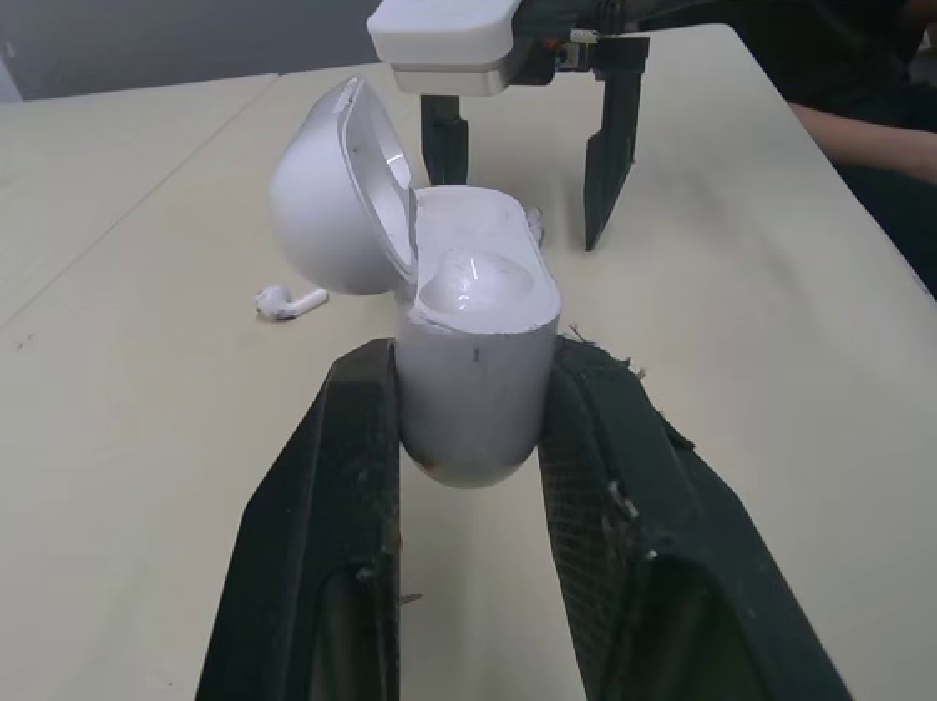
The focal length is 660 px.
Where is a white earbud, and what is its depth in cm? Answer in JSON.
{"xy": [273, 301], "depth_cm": 27.4}
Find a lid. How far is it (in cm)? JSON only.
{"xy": [343, 201], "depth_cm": 7.5}
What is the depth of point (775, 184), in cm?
31.0
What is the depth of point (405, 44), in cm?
20.4
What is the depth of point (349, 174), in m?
0.075
